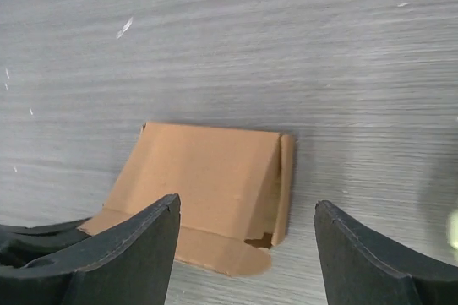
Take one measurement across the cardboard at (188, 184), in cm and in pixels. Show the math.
Actual size: about 13.6 cm
Edges: (124, 166), (287, 214)
Size in pixels = sqrt((287 - 124)^2 + (214 - 166)^2) = 170 px
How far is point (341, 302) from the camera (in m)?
0.107
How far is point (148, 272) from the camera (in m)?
0.107
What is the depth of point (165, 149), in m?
0.262
